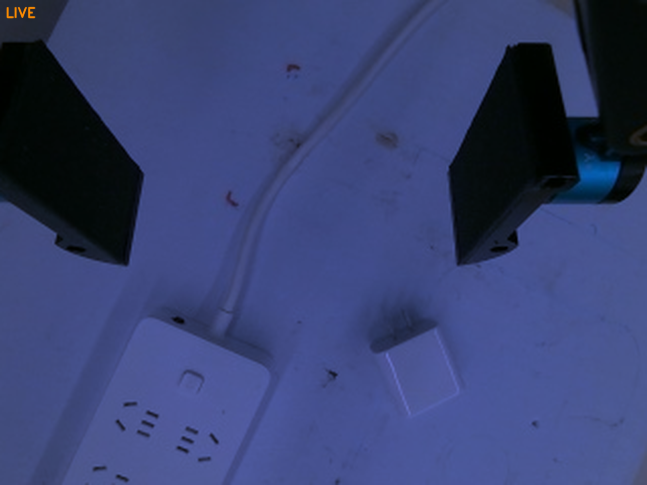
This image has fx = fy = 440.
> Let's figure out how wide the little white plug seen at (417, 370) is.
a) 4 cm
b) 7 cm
a
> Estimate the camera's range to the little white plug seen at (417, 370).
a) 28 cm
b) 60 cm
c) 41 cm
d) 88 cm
a
